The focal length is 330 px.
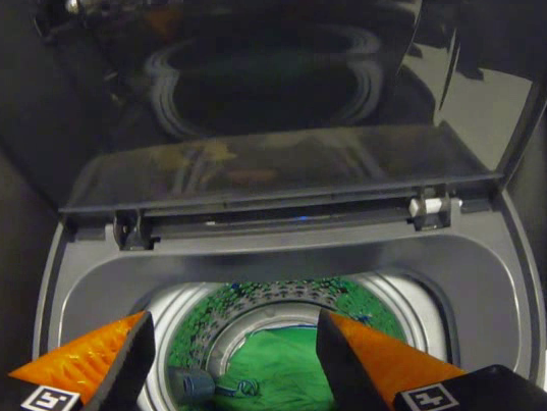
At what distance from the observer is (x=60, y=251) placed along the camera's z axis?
0.781 ft

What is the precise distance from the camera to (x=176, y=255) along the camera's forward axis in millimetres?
225

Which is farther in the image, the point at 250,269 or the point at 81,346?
the point at 250,269

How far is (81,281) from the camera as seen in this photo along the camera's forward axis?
0.715ft

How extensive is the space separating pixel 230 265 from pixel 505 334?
20.6cm

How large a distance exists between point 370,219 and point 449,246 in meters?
0.063

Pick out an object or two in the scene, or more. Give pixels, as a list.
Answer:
- green cloth (283, 383)

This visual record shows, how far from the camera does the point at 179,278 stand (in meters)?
0.252

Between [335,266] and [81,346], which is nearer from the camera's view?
[81,346]

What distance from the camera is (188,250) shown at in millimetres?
228

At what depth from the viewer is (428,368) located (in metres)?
0.090

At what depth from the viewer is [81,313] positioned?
21.0 centimetres

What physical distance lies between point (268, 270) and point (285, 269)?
13 millimetres

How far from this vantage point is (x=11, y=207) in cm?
20.2

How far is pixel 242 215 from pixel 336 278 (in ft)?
0.301

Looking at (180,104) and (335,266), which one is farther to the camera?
(335,266)

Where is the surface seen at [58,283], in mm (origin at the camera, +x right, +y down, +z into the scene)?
(-172, 75, 224)

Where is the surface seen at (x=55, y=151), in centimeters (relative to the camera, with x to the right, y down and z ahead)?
(-14.8, -4.1, 19.0)
